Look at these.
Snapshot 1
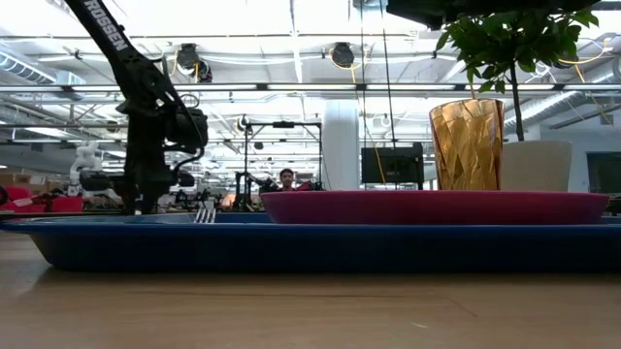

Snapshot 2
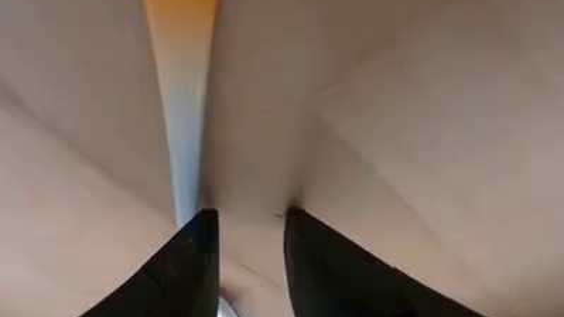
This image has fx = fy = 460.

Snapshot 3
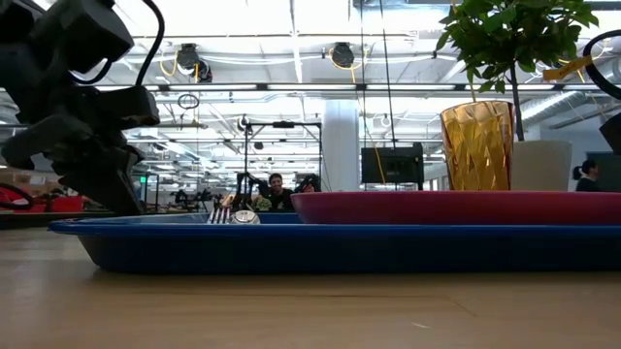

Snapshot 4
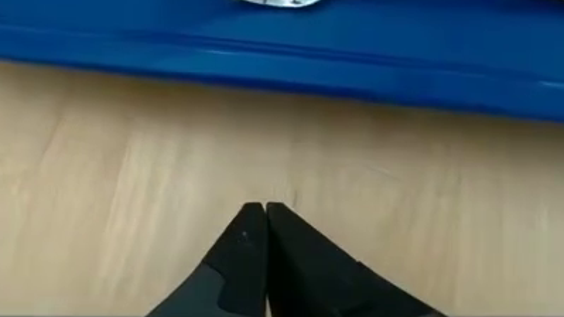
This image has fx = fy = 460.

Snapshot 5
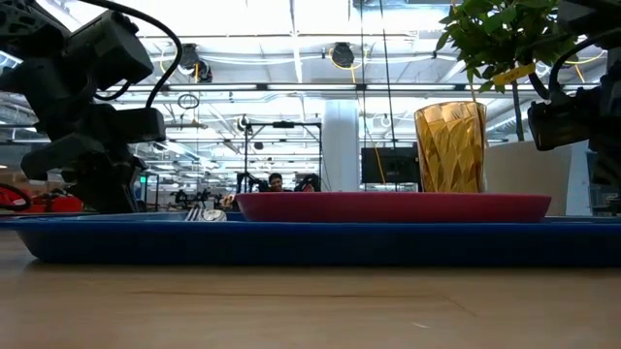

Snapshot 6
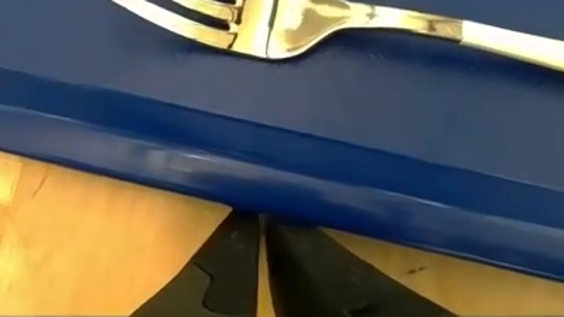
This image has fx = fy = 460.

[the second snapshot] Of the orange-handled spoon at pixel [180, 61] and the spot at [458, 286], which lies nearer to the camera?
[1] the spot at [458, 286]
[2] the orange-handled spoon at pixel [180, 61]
2
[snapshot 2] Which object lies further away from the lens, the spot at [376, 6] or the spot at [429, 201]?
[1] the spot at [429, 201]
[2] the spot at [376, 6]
1
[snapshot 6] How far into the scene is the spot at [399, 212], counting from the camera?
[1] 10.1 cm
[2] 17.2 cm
1
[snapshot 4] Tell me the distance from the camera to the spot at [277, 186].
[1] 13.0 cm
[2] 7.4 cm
1
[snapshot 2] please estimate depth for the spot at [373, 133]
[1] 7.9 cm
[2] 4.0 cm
1
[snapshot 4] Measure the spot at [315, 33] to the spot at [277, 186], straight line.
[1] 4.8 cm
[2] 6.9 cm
1
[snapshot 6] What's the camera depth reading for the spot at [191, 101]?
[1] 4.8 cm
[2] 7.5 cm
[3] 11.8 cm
3
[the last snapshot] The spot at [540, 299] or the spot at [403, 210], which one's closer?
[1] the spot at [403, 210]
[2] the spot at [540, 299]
1
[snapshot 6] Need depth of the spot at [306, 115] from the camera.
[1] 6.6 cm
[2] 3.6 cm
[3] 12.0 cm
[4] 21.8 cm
3
